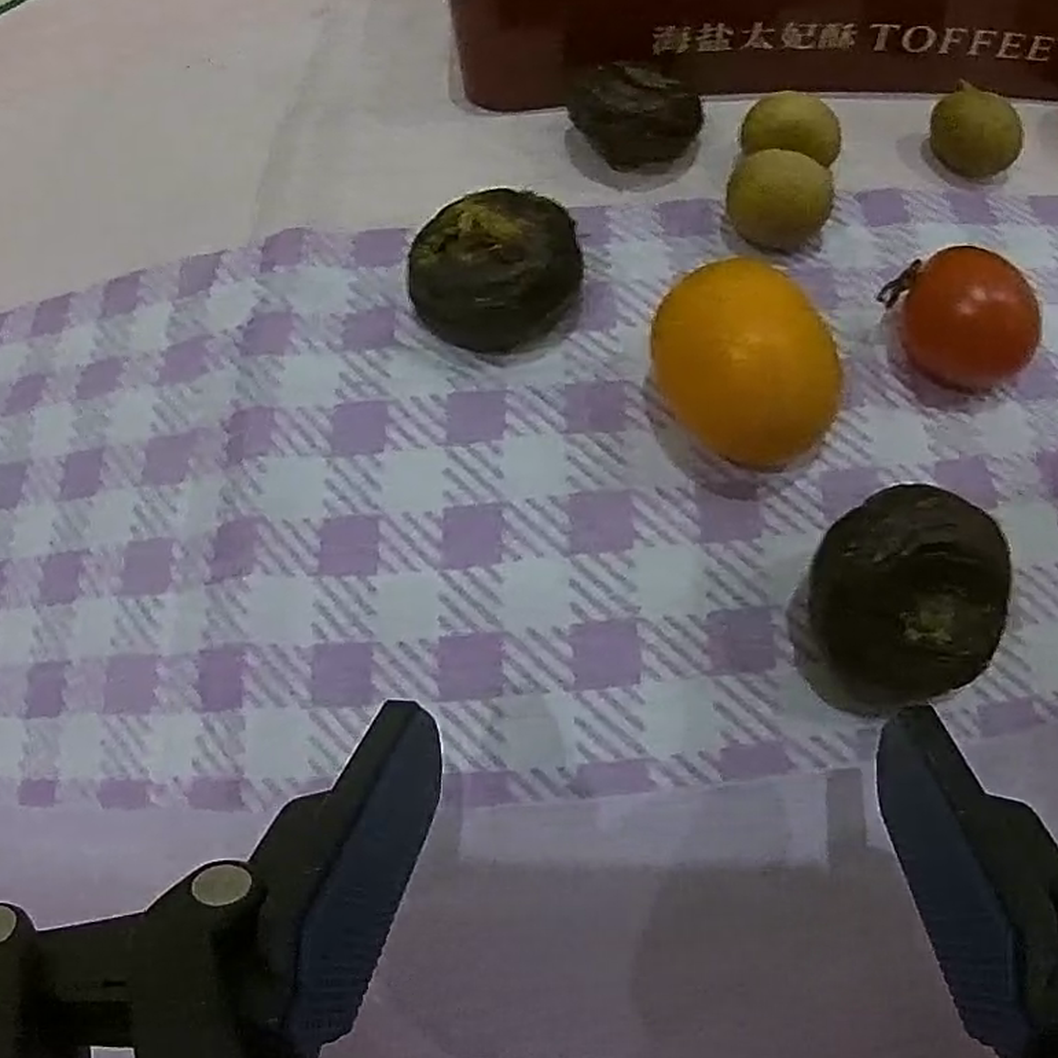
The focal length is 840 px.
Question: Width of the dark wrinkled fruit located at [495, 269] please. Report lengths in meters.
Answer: approx. 0.038 meters

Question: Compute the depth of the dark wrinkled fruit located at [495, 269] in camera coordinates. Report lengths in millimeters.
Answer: approx. 165 millimeters

